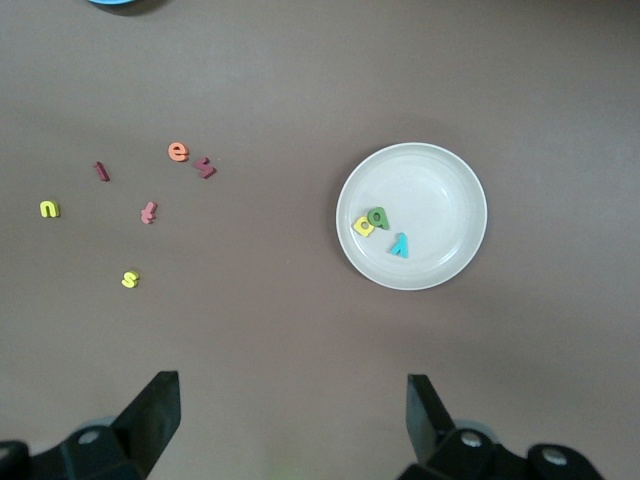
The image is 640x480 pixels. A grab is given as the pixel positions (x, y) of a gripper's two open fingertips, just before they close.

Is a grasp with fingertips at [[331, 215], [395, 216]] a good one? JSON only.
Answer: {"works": true}

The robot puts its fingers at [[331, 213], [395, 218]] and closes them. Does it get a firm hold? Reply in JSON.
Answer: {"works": true}

